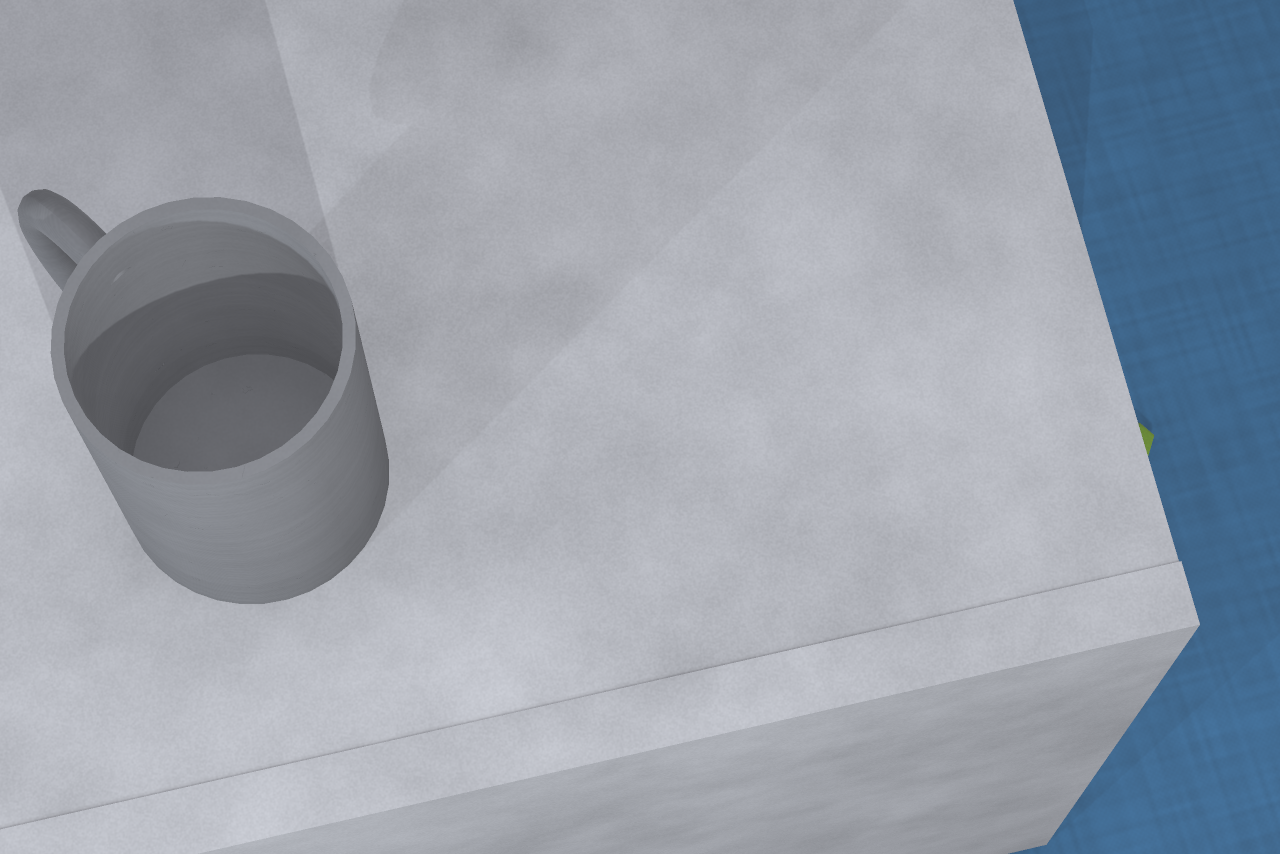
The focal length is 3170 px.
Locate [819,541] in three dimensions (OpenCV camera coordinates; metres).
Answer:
(0.046, 0.030, 0.817)

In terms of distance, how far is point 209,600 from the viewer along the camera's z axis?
31.95 inches

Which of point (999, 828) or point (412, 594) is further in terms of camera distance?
point (999, 828)

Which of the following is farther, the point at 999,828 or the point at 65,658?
the point at 999,828

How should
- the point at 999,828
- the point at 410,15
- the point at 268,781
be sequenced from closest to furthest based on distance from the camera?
1. the point at 268,781
2. the point at 410,15
3. the point at 999,828

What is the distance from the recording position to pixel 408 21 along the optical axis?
86.1 centimetres

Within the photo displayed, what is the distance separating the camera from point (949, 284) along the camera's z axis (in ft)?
2.751

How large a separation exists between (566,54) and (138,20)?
0.383ft

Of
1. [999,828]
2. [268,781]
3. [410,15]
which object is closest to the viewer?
[268,781]

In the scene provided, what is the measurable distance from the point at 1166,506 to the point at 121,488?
511 mm

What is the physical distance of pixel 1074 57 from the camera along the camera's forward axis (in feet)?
3.934

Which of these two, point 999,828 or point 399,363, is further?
point 999,828

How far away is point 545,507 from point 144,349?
11.1cm

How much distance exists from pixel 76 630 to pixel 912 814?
295mm

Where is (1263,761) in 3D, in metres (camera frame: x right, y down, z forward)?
(0.220, 0.118, 1.117)

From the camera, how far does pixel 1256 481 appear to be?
1148mm

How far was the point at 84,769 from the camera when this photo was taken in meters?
0.798

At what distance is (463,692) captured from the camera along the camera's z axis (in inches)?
31.67

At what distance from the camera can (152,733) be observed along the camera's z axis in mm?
801

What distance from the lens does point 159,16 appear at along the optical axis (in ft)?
2.826

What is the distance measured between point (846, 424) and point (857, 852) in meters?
0.245

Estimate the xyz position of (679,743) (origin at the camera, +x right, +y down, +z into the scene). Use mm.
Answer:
(10, 80, 800)

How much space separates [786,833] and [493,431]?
201 millimetres
